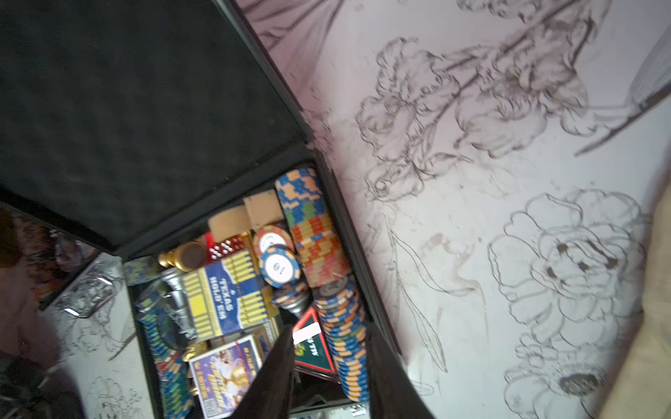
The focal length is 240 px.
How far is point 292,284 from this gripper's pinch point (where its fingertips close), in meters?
0.13

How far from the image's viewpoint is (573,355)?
0.568 feet

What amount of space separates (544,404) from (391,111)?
251 millimetres

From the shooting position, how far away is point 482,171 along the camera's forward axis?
0.642 ft

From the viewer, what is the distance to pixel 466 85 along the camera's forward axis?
20.1 cm

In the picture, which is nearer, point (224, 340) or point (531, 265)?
point (531, 265)

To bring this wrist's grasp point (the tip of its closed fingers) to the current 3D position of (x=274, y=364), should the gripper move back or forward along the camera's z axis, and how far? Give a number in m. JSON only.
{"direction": "back", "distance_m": 0.022}

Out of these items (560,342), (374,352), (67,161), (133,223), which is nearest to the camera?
(374,352)

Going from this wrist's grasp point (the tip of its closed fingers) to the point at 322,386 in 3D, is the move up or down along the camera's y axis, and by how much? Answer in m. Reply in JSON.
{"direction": "down", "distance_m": 0.099}

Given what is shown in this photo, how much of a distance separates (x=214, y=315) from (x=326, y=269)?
0.13m

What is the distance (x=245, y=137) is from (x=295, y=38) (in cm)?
12.5

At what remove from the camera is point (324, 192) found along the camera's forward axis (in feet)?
0.69

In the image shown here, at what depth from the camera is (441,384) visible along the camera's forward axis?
0.20m

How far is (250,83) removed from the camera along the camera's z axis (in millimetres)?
191

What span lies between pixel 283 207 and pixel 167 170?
129mm

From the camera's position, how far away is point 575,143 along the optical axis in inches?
6.89

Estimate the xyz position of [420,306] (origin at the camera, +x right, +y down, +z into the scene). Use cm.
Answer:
(8.1, 8.4, 21.0)

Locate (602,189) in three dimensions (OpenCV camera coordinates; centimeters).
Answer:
(19.7, -1.1, 16.9)

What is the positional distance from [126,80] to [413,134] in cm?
23.6

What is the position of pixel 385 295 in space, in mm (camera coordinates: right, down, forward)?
(53, 79, 220)

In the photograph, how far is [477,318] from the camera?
19.5 centimetres

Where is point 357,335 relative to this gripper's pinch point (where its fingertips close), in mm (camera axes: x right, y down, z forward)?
(22, 47, 93)

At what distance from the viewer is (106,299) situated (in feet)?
1.17

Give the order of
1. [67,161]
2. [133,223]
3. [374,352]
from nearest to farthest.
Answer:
1. [374,352]
2. [67,161]
3. [133,223]

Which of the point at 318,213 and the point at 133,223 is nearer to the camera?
the point at 318,213

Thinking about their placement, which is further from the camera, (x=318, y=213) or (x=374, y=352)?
(x=318, y=213)

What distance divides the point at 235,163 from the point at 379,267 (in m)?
0.17
